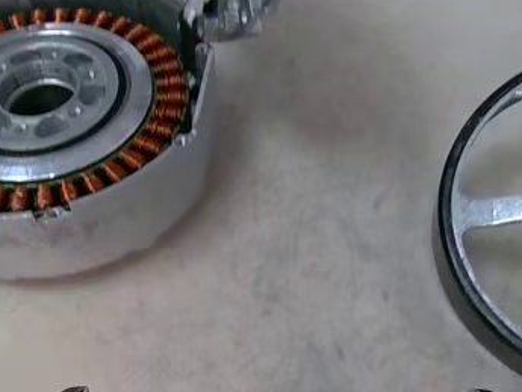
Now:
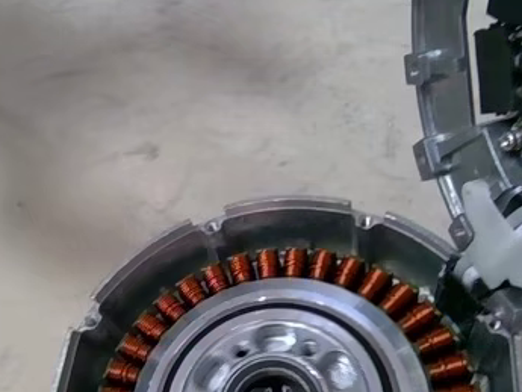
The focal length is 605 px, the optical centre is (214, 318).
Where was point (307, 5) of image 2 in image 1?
out of view
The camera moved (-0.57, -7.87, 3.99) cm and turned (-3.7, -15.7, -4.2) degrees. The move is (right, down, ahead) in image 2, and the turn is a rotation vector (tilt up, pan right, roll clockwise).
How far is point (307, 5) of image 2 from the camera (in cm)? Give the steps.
Match in image 1: out of view, so can't triangulate
Depth ≈ 20.7 cm
